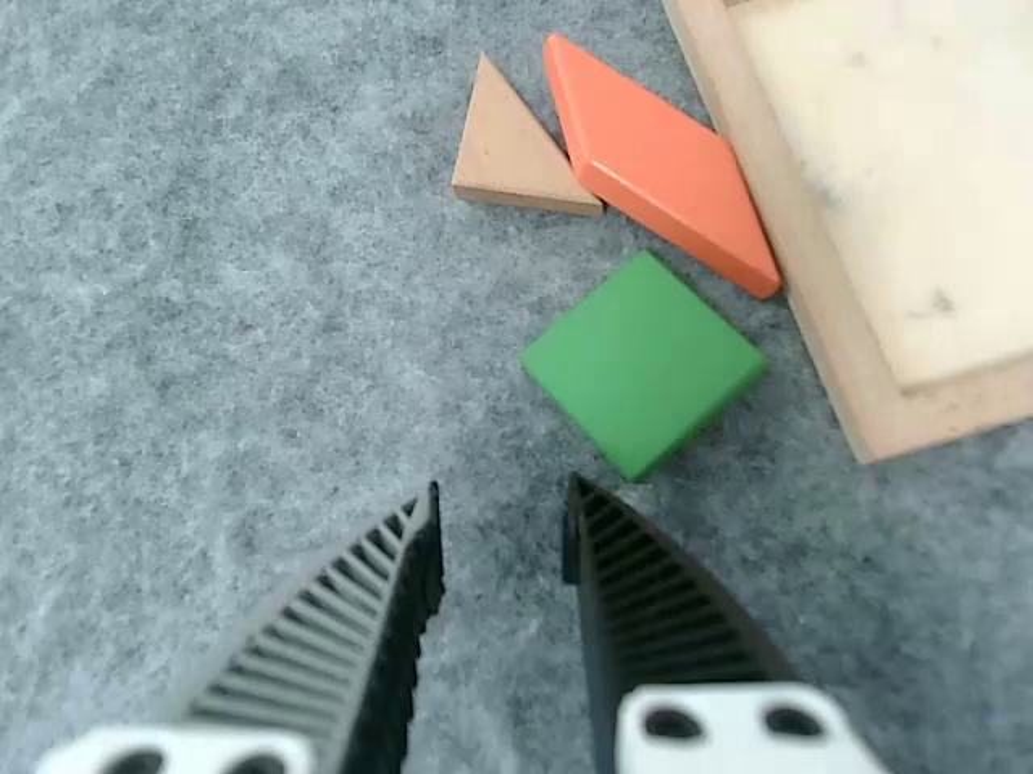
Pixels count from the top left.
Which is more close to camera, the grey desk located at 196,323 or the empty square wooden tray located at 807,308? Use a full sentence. Of the grey desk located at 196,323 and the empty square wooden tray located at 807,308, the one in front from the camera's view is the empty square wooden tray.
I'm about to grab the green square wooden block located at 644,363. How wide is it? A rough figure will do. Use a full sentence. Edge to edge, the green square wooden block located at 644,363 spans 3 cm.
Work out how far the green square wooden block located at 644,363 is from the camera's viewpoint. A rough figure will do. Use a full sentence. The z-distance from the camera to the green square wooden block located at 644,363 is 14 cm.
